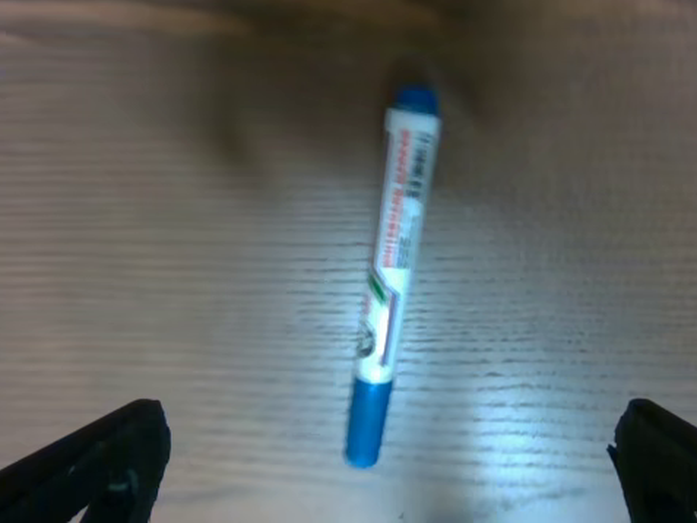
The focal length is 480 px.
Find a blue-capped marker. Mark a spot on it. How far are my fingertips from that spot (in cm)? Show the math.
Where the fingertips would meet: pixel (378, 428), depth ≈ 9.5 cm
Blue-capped marker: pixel (414, 123), depth ≈ 14.3 cm
Ahead = object depth - fingertip depth = 14.3 - 9.5 = 4.8 cm
Right of the fingertips ≈ 1.0 cm
Down from the fingertips ≈ -7.5 cm
Total distance = √(ahead² + right² + down²) = √(4.8² + 1.0² + (-7.5)²) = 9.0 cm
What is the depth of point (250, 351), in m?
0.18
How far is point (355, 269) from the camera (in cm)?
17.4
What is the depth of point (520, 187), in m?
0.16
